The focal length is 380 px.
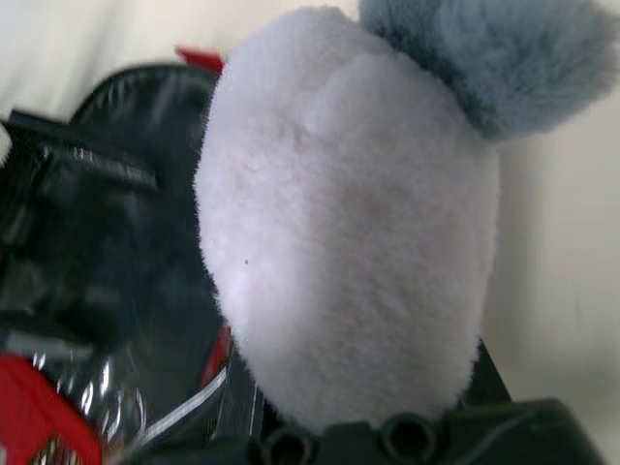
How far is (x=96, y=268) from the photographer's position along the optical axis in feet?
0.560

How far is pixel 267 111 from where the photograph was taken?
0.209ft

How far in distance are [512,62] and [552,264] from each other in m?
0.081

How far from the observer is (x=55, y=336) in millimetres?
152

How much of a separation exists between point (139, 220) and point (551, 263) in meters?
0.158

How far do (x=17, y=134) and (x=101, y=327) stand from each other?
0.096 m

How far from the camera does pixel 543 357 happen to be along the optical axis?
109 millimetres

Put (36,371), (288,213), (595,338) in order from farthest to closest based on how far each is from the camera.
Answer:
1. (36,371)
2. (595,338)
3. (288,213)

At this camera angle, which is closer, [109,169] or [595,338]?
[595,338]

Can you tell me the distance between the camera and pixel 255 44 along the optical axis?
2.70 inches

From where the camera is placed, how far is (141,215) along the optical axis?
16.9 centimetres

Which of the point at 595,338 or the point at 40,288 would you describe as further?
the point at 40,288

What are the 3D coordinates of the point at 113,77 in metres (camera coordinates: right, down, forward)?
(-0.100, -0.080, 0.197)

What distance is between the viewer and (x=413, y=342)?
5.8cm

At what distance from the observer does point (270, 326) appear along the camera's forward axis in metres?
0.062

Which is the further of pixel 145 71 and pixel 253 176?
pixel 145 71

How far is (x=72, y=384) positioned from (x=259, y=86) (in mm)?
151

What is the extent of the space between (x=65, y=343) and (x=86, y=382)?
0.70 inches

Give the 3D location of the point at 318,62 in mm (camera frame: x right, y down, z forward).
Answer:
(2, -28, 63)

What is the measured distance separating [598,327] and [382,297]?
0.290ft

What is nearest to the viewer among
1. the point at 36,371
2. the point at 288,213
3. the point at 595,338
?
the point at 288,213

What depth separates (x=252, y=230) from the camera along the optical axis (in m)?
0.063

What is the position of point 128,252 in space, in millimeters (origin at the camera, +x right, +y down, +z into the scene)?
(-78, 9, 167)
